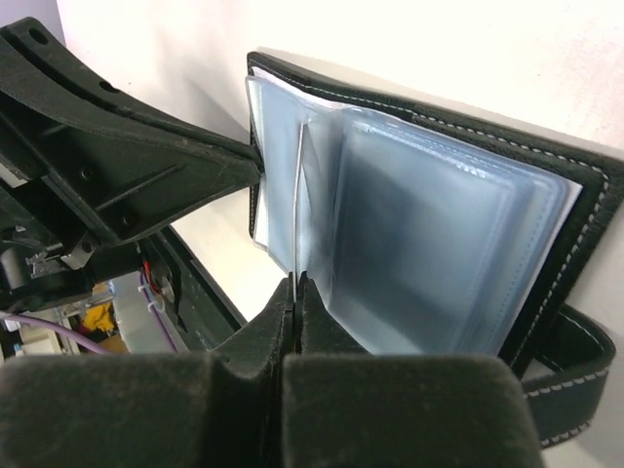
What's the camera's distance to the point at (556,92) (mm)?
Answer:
91 mm
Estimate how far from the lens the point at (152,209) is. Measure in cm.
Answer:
19 cm
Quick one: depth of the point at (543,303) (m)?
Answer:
0.10 m
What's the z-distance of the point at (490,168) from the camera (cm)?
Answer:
10 cm
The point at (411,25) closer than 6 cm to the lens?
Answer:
No
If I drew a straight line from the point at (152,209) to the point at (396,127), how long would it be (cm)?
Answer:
13 cm
